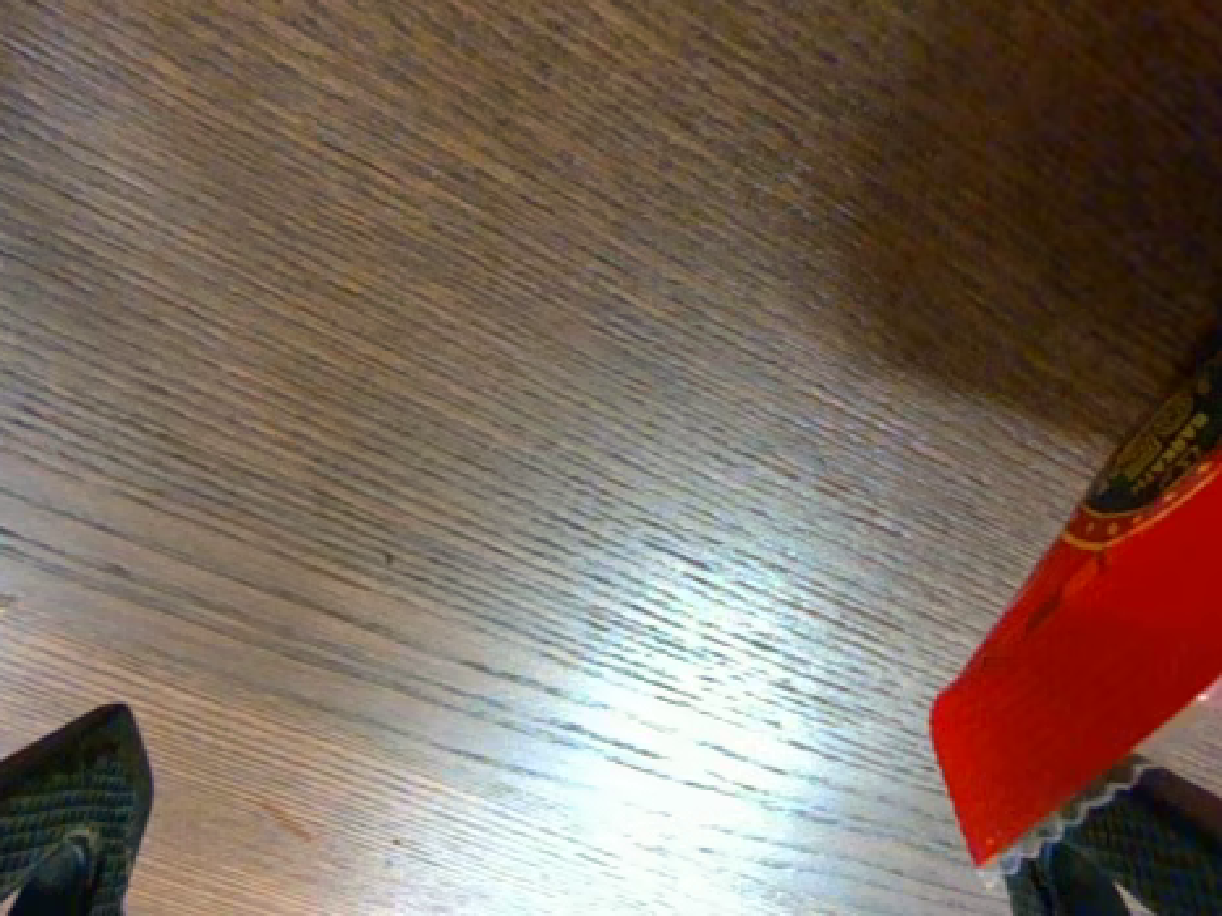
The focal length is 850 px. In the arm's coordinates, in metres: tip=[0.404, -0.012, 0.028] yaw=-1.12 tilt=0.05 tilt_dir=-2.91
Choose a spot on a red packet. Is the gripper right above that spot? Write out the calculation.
Red packet: at (1215, 587)
Spot straight below the gripper: (568, 546)
Error right in the picture ≈ 0.055 m
Error up in the picture ≈ 0.031 m, ignoring height (the point only appears below the landing spot because of the viewpoint)
Picture right, in the arm's axes = (cos(yaw), sin(yaw)) = (cos(-1.12), sin(-1.12)) = (0.436, -0.900)
Picture up, in the arm's axes = (-sin(yaw), cos(yaw)) = (0.900, 0.436)
Move = error right × picture right + error up × picture up = 0.055 × (0.436, -0.900) + 0.031 × (0.900, 0.436) = (0.052, -0.036) m
Target = tip + move = (0.404, -0.012) + (0.052, -0.036) = (0.456, -0.048) m
Length of the move = √(0.052² + (-0.036)²) = 0.063 m
Lined up (within 0.02 m)? 0.063 ≥ 0.02, so no
